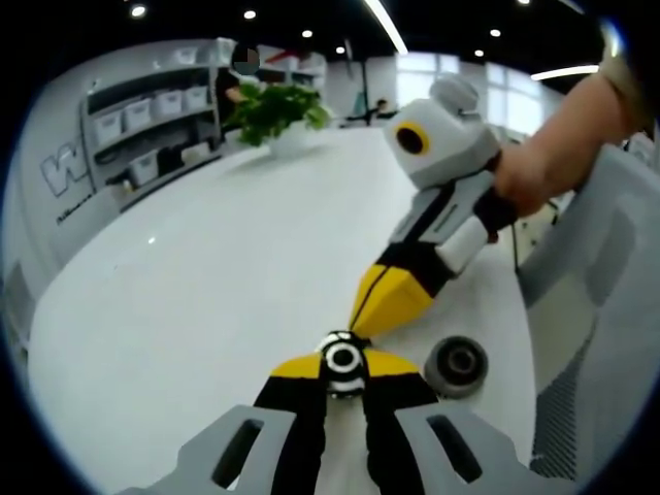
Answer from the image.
**Question:** how far away is the held wheel at (342, 359) from the camera in this shot
A) 2.3 inches B) 4.8 inches
**Answer:** B) 4.8 inches

**Question:** For this image, determine the depth of the spot at (333, 314).
A) 6.8 inches B) 1.5 inches C) 3.2 inches
**Answer:** A) 6.8 inches

**Question:** Say the depth of the spot at (325, 294).
A) 3.7 inches B) 7.5 inches
**Answer:** B) 7.5 inches

**Question:** Which has the larger depth value, the spot at (212, 290) or the spot at (374, 235)?
A) the spot at (212, 290) B) the spot at (374, 235)
**Answer:** B) the spot at (374, 235)

